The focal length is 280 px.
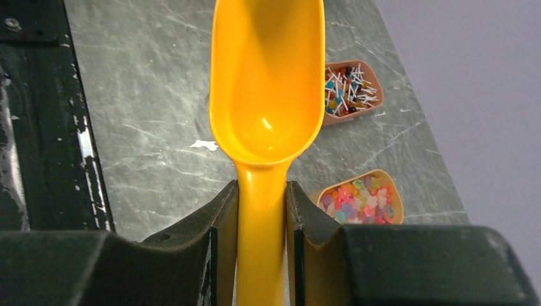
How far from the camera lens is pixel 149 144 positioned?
1.079 feet

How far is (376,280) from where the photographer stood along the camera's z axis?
3.0cm

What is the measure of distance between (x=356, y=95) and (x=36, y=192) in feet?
1.627

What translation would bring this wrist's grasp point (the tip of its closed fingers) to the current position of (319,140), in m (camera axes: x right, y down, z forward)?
(0.082, -0.038, 0.329)

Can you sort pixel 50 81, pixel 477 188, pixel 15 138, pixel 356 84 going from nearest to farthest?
pixel 15 138 → pixel 50 81 → pixel 356 84 → pixel 477 188

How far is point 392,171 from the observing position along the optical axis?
0.560 m

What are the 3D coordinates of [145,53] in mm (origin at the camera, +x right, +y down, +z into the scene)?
(-171, -129, 362)

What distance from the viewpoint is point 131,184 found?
1.002 feet

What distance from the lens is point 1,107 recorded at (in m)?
0.262

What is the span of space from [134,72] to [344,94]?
342 mm

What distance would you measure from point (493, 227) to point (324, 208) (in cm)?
48.7

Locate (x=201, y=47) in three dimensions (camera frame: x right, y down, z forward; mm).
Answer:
(-109, -155, 410)

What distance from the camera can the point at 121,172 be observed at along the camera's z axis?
11.97 inches

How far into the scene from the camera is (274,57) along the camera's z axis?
15.5cm

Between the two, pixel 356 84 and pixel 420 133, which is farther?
pixel 420 133

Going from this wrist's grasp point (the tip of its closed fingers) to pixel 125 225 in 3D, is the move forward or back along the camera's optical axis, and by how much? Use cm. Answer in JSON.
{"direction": "forward", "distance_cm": 14.1}

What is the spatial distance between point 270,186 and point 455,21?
71.0 centimetres

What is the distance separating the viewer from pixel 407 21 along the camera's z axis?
70.0 cm

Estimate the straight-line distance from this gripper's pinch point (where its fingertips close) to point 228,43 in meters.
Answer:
0.080

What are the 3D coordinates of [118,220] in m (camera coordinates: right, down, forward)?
(-0.164, 0.073, 0.289)

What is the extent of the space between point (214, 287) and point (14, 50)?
0.358 m

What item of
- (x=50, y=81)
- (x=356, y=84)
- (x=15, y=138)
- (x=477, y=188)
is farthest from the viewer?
(x=477, y=188)

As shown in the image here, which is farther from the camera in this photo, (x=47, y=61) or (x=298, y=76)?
(x=47, y=61)

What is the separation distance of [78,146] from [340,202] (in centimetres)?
34.7

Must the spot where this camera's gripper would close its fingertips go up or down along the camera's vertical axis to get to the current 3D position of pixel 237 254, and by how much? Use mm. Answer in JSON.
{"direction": "down", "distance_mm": 26}

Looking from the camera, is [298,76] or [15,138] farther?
[15,138]

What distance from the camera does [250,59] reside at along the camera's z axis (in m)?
0.156
